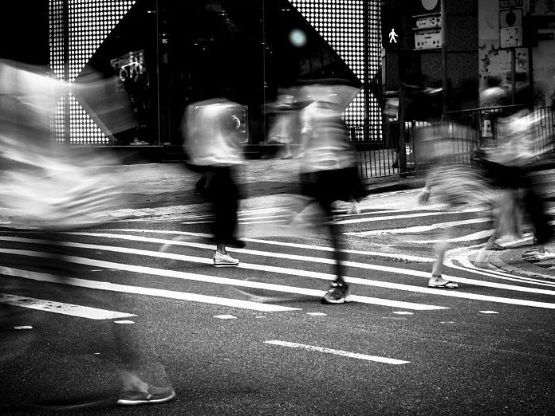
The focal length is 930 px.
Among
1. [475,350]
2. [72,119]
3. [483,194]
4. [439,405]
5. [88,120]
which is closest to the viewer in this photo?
[439,405]

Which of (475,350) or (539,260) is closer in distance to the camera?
(475,350)

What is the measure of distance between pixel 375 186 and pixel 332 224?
9.92 m

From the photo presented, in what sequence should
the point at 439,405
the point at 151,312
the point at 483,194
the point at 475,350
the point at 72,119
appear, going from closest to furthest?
the point at 439,405 → the point at 475,350 → the point at 151,312 → the point at 483,194 → the point at 72,119

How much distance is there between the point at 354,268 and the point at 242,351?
422 centimetres

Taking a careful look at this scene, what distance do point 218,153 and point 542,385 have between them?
5.79 meters

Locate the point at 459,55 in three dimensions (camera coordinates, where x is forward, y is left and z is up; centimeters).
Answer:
(2651, -517, 433)

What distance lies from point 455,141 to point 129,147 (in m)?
15.3

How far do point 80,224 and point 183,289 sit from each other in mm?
3202

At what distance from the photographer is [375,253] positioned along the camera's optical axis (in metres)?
11.9

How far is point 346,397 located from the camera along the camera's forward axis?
5.45 meters

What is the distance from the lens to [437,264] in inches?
368

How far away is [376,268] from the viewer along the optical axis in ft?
35.1

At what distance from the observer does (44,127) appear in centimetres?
566

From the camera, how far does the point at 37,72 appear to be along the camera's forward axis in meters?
5.85

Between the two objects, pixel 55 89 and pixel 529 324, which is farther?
pixel 529 324

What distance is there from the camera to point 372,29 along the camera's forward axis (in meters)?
25.7

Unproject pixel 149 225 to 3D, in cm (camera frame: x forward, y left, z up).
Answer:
(1456, 199, -28)

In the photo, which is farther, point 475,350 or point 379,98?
point 379,98

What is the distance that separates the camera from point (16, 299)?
28.0ft

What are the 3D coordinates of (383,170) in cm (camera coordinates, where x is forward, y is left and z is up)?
(2109, -238, 84)

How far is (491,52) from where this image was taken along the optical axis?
86.3 ft

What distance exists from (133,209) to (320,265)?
6.55 meters
